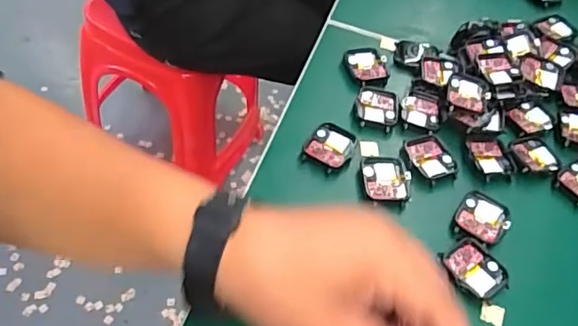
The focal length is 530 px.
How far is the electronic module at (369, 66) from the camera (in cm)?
51.1
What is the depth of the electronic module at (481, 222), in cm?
41.6
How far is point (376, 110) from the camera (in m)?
0.47
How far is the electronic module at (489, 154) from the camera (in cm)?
45.3
